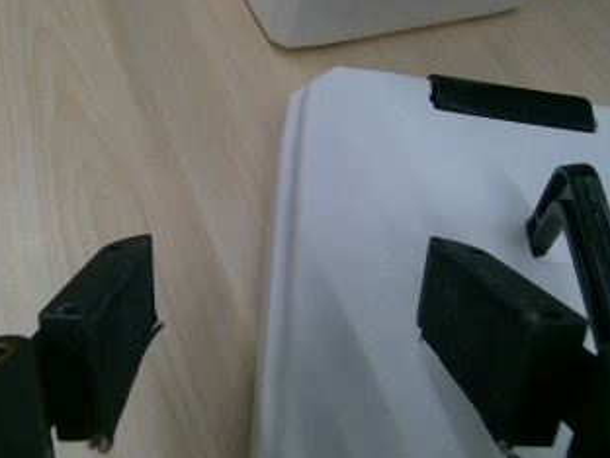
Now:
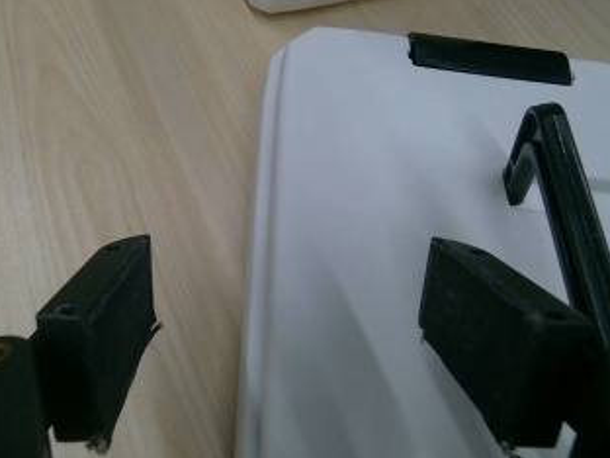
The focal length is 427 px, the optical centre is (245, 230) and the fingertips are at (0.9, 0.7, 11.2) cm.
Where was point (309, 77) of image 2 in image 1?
[330, 118]
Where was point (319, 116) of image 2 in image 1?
[340, 159]
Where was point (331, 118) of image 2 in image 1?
[352, 161]
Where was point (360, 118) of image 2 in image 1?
[381, 162]
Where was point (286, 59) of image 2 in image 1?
[306, 98]
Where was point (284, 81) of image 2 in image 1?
[304, 120]
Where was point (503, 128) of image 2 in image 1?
[525, 176]
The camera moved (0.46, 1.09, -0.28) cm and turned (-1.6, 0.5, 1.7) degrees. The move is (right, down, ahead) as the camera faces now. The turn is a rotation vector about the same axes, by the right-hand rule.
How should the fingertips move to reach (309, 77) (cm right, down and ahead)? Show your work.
Same point in image 1: (330, 118)
Lens distortion: small
Without the rotation = (330, 118) rotated by (1.6, -0.5, -1.7) degrees = (323, 103)
Parallax in y = 103 − 77 = 26 px
Pixels from centre = 103 − 230 = -127 px
Depth = (focal length × move down − pixels from centre × move ahead) / parallax = (427 × 1.09 − (-127) × (-0.28)) / 26 = (465.43 − 35.56) / 26 = 429.87 / 26 = 16.5 cm
Right of the camera = (x − centre x) × depth / focal length = (309 − 245) × 16.5 / 427 = 2.5 cm
Down from the camera = (y − centre y) × depth / focal length = (77 − 230) × 16.5 / 427 = -5.9 cm
From the fingertips = (right, down, depth) − fingertips = (2.5, -5.9, 16.5) − (0.9, 0.7, 11.2) = (1.6, -6.6, 5.3) cm
Between the fingers? no
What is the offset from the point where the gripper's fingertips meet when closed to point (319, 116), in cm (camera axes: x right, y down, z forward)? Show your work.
Same point in image 1: (340, 159)
Lens distortion: small
Without the rotation = (340, 159) rotated by (1.6, -0.5, -1.7) degrees = (334, 144)
Parallax in y = 144 − 116 = 28 px
Pixels from centre = 144 − 230 = -86 px
Depth = (focal length × move down − pixels from centre × move ahead) / parallax = (427 × 1.09 − (-86) × (-0.28)) / 28 = (465.43 − 24.08) / 28 = 441.35 / 28 = 15.8 cm
Right of the camera = (x − centre x) × depth / focal length = (319 − 245) × 15.8 / 427 = 2.7 cm
Down from the camera = (y − centre y) × depth / focal length = (116 − 230) × 15.8 / 427 = -4.2 cm
From the fingertips = (right, down, depth) − fingertips = (2.7, -4.2, 15.8) − (0.9, 0.7, 11.2) = (1.8, -4.9, 4.6) cm
Between the fingers? no
